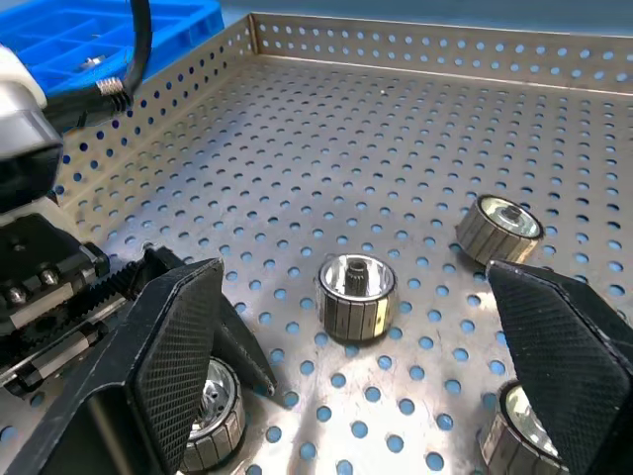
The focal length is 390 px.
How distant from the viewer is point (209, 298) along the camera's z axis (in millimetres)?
93

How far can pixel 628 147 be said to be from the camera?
0.257 m

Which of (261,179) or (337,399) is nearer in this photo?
(337,399)

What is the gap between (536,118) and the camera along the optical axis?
0.949 feet

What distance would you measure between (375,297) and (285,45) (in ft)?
1.099

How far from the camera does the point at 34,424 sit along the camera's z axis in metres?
0.155

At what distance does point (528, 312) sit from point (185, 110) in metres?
0.332

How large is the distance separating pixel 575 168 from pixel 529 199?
1.82 inches

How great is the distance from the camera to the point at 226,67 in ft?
1.250

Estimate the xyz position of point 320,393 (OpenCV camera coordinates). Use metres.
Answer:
(0.004, 0.066, 0.167)

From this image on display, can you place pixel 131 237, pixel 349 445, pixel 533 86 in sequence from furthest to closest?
pixel 533 86
pixel 131 237
pixel 349 445

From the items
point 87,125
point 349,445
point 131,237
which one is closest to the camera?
point 87,125

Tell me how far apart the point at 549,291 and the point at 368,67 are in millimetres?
347

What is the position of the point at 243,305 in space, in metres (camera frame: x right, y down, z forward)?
(-0.035, 0.034, 0.201)

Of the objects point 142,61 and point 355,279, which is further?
point 355,279

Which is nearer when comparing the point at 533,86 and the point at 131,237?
the point at 131,237

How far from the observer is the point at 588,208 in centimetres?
22.3

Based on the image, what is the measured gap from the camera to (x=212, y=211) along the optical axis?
25.1 cm

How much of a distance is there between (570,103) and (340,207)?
212 mm

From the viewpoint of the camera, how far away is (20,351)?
128 millimetres

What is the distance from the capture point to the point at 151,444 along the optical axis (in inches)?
2.45

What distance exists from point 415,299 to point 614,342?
0.133m

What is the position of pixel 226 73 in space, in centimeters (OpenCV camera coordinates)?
(-8.5, -16.5, 38.3)
